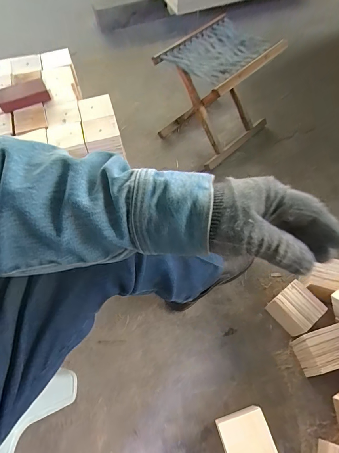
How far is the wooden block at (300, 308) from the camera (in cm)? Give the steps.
Edge pixels: (279, 292), (313, 325)
Real size ≈ 11.8 cm
Apparent size = √((313 − 279)² + (325 − 292)²) = 47 px
Focal length ≈ 290 px
Distance = focal length × real size ÷ apparent size = 290 × 11.8 ÷ 47 = 72.8 cm
